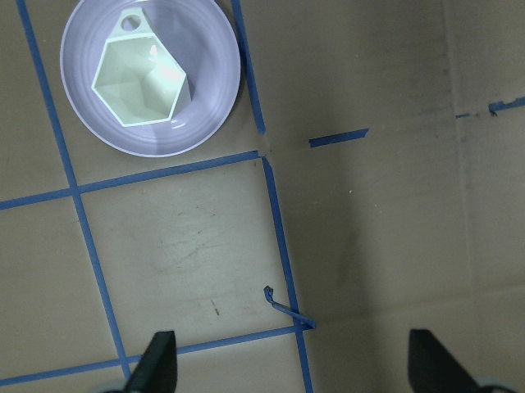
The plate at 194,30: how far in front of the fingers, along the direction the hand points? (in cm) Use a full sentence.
Ignoring sideways offset, the plate at 194,30 is ahead of the fingertips along the gripper's axis by 29.8 cm.
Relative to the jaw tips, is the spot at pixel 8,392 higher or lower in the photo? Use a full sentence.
The spot at pixel 8,392 is lower in the photo.
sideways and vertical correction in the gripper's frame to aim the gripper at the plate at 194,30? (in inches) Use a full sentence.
To line the gripper up with the plate at 194,30 in its own frame, it should move 3.7 in left and 8.6 in up.
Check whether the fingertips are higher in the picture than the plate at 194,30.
No.
